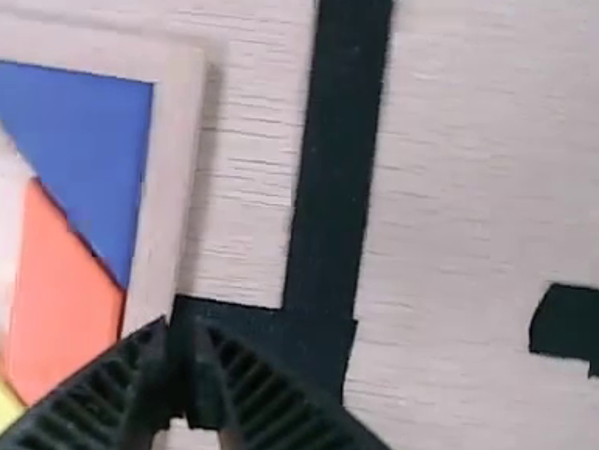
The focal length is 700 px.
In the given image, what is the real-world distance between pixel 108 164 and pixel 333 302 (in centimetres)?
6.4

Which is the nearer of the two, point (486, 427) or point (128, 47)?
point (128, 47)

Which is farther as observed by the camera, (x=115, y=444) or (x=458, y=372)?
(x=458, y=372)

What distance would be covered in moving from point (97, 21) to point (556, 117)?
0.110 metres

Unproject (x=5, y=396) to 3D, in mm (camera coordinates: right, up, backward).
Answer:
(-71, -41, -164)

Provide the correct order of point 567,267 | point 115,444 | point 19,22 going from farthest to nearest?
1. point 567,267
2. point 19,22
3. point 115,444

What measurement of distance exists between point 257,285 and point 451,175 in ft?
0.177

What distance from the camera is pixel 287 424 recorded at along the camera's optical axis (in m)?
0.102

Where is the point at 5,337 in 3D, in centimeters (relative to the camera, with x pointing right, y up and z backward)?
(-7.2, -2.7, -16.7)

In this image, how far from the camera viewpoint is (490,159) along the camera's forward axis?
17.5 cm

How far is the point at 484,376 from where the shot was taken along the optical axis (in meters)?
0.181

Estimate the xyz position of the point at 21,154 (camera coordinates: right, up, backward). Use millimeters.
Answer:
(-65, 17, -161)

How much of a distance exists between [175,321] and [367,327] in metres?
0.048

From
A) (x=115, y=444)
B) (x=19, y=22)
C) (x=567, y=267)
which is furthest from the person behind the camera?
(x=567, y=267)

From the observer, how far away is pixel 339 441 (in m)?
0.099

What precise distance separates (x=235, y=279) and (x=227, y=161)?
29mm

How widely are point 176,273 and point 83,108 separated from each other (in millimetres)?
44

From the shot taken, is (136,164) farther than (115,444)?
Yes

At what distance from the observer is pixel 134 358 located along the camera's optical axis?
11.8 centimetres

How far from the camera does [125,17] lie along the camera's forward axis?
6.47 inches

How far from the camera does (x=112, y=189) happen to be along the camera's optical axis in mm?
162

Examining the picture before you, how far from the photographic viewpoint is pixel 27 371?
0.164 m

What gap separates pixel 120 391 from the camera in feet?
0.353
